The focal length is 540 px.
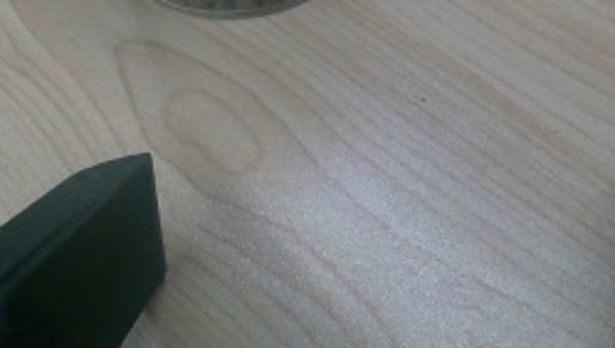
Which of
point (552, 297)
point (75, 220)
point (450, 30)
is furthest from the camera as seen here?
point (450, 30)

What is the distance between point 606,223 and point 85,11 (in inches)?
4.74

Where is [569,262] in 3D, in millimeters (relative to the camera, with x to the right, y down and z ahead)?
(47, 16, 92)

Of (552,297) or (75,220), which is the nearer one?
(75,220)

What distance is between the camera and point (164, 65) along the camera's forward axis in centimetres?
11.9

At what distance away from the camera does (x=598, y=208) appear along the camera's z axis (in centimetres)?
9.5

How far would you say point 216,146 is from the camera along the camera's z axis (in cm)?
10.9

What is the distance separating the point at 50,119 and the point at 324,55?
5.8 centimetres

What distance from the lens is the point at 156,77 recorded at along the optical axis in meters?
0.118

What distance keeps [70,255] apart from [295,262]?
0.137 ft

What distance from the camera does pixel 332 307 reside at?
0.309 feet

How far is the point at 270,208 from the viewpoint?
0.103m

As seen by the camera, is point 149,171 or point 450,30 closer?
point 149,171

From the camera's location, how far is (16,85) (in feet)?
0.396

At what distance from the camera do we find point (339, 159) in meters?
0.105

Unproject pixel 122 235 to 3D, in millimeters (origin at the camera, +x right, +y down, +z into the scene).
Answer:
(-24, 8, 75)

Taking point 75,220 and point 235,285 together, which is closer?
point 75,220

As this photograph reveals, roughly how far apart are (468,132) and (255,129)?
0.140 ft

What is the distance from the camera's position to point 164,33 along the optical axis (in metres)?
0.123

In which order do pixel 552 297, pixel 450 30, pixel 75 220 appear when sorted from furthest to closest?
pixel 450 30
pixel 552 297
pixel 75 220

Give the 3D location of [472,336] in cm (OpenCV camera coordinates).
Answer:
(2.8, 2.7, 8.9)

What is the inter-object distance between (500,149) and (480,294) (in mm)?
29

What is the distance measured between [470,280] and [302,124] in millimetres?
44
